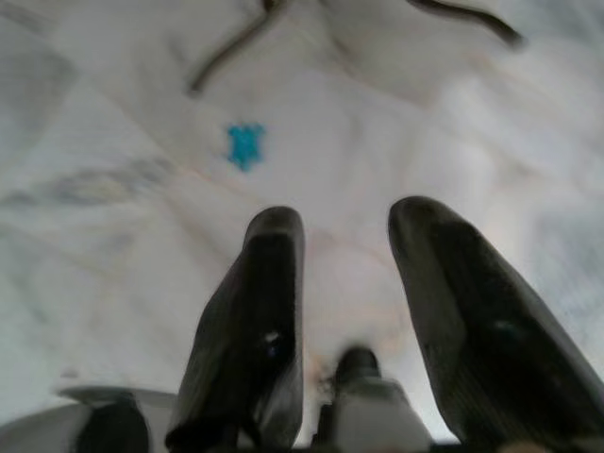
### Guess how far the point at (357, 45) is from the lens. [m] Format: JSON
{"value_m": 0.80}

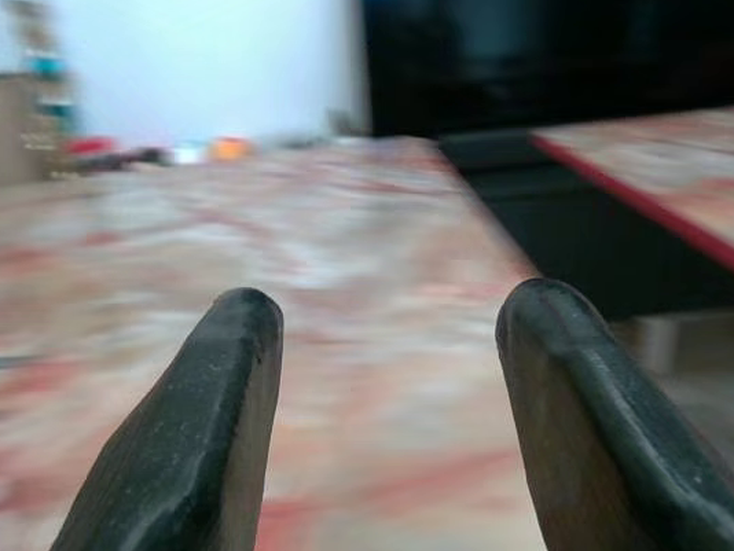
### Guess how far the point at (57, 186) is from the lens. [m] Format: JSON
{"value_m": 0.87}

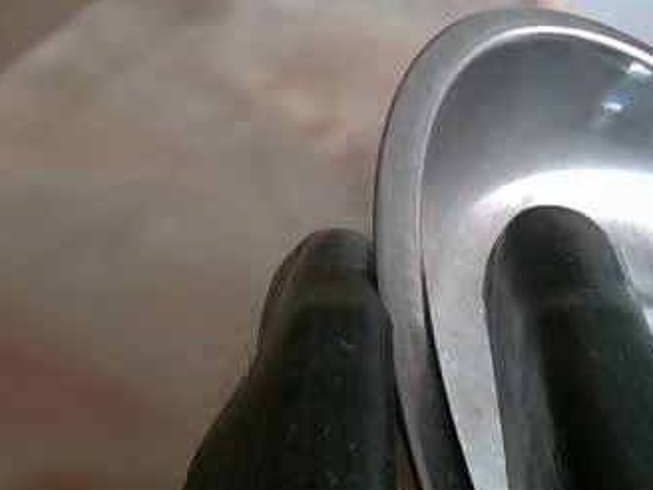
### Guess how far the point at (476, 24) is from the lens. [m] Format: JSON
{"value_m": 0.14}

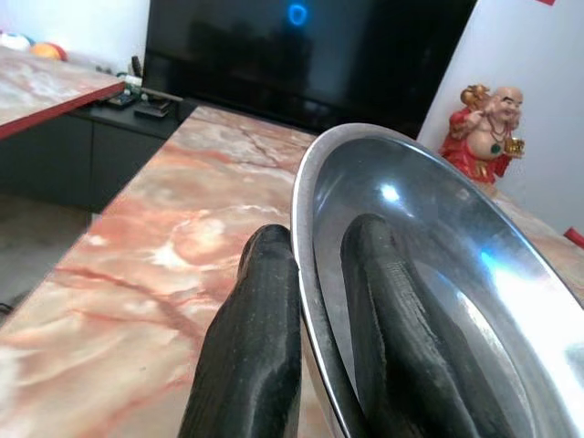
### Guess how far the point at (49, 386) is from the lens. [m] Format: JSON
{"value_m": 0.21}

